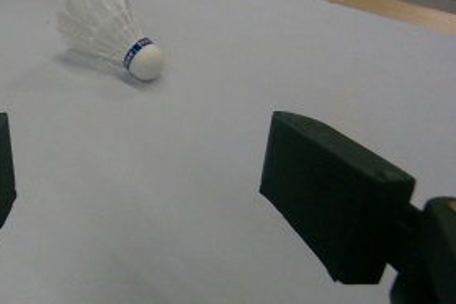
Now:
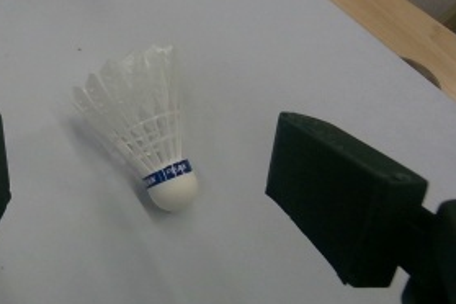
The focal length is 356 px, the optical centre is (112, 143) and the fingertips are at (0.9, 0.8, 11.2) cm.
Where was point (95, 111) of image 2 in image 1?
[76, 25]
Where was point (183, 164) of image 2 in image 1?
[146, 40]
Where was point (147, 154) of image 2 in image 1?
[121, 40]
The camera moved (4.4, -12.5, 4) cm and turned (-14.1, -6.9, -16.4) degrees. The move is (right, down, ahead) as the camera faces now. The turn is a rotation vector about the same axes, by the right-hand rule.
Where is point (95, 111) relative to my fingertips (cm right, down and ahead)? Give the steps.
In image 1: (76, 25)
Lens distortion: small
With the camera's turn undone = (76, 25) rotated by (14.1, 6.9, 16.4) degrees = (170, -82)
Parallax in y = -82 - 111 = -193 px
Pixels from centre = -82 - 143 = -225 px
Depth = (focal length * move down - pixels from centre * move ahead) / parallax = (356 * (-12.5) - (-225) * 4) / (-193) = (-4450 - (-900)) / (-193) = -3550 / (-193) = 18.4 cm
Right of the camera = (x - centre x) * depth / focal length = (95 - 112) * 18.4 / 356 = -0.9 cm
Down from the camera = (y - centre y) * depth / focal length = (111 - 143) * 18.4 / 356 = -1.7 cm
From the fingertips = (right, down, depth) - fingertips = (-0.9, -1.7, 18.4) - (0.9, 0.8, 11.2) = (-1.8, -2.5, 7.2) cm
If I closed now, would that point be between the fingertips? no
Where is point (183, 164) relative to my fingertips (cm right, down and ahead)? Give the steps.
In image 1: (146, 40)
Lens distortion: small
With the camera's turn undone = (146, 40) rotated by (14.1, 6.9, 16.4) degrees = (241, -44)
Parallax in y = -44 - 164 = -208 px
Pixels from centre = -44 - 143 = -187 px
Depth = (focal length * move down - pixels from centre * move ahead) / parallax = (356 * (-12.5) - (-187) * 4) / (-208) = (-4450 - (-748)) / (-208) = -3702 / (-208) = 17.8 cm
Right of the camera = (x - centre x) * depth / focal length = (183 - 112) * 17.8 / 356 = 3.5 cm
Down from the camera = (y - centre y) * depth / focal length = (164 - 143) * 17.8 / 356 = 1.1 cm
From the fingertips = (right, down, depth) - fingertips = (3.5, 1.1, 17.8) - (0.9, 0.8, 11.2) = (2.6, 0.3, 6.6) cm
If I closed now, would that point be between the fingertips? no
